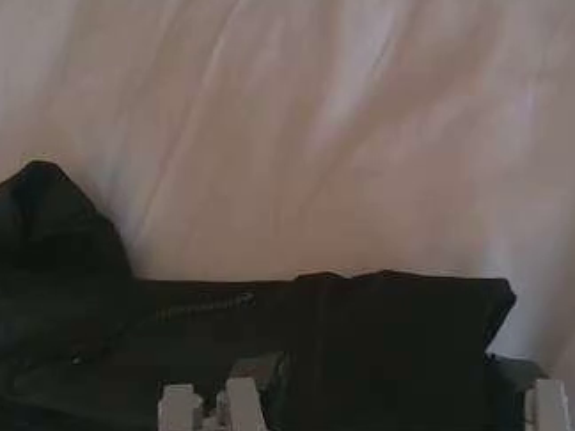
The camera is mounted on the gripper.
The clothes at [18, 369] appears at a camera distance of 38 centimetres.
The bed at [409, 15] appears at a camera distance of 30 centimetres.
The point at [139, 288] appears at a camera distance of 35 centimetres.
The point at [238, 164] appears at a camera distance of 36 centimetres.
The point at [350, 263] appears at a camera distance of 28 centimetres.
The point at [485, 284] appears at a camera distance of 23 centimetres.
